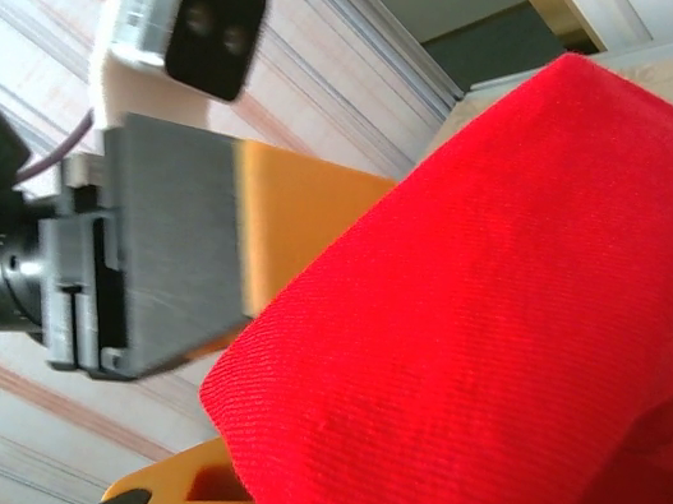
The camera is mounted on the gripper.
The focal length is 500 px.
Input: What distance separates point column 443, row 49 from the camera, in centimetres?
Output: 322.3
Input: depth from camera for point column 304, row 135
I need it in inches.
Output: 32.0
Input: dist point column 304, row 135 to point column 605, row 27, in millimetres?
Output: 447
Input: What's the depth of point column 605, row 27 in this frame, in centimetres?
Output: 68.3
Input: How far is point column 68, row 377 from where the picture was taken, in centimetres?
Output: 70.9
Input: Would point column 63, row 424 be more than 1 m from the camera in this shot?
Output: No.
